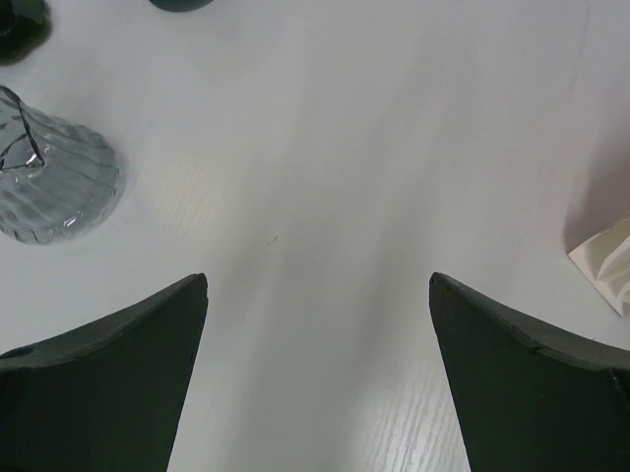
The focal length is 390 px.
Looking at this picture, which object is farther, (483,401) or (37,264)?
(37,264)

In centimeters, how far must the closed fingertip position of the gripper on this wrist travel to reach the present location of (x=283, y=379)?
14.5

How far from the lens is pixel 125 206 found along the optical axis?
0.323m

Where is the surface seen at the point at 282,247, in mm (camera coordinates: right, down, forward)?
(-29, 7, 298)

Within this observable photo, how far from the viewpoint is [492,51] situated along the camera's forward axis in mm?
334

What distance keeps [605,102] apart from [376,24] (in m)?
0.206

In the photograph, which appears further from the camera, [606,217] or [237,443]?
[606,217]

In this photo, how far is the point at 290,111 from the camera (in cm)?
33.6

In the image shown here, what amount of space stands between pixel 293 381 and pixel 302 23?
321 mm

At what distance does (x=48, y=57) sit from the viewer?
387 mm

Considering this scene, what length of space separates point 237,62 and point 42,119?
0.556 ft

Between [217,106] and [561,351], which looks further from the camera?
[217,106]

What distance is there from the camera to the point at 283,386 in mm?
266

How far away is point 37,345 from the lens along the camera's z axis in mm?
82

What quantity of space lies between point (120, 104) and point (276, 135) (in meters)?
0.157

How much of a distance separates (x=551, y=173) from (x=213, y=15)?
13.59 inches

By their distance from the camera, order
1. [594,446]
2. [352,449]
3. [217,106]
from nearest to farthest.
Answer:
[594,446], [352,449], [217,106]

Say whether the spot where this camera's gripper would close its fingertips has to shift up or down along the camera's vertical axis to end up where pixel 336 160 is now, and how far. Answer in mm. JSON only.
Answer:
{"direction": "up", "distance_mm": 81}

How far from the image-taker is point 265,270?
0.962 ft

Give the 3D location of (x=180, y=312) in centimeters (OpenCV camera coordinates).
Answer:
(-4.4, 2.3, 12.2)

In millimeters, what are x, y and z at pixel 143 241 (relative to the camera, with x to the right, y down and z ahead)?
(-143, 2, 311)

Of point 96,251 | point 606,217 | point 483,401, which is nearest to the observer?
point 483,401

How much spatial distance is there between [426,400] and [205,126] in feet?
0.929

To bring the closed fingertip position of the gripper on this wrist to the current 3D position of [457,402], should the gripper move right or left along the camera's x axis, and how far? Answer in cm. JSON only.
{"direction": "right", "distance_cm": 4.4}

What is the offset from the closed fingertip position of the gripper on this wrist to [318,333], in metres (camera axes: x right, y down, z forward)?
(0.000, 0.051, 0.125)

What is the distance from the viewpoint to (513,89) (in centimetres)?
32.0

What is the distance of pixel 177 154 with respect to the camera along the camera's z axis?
0.334 metres
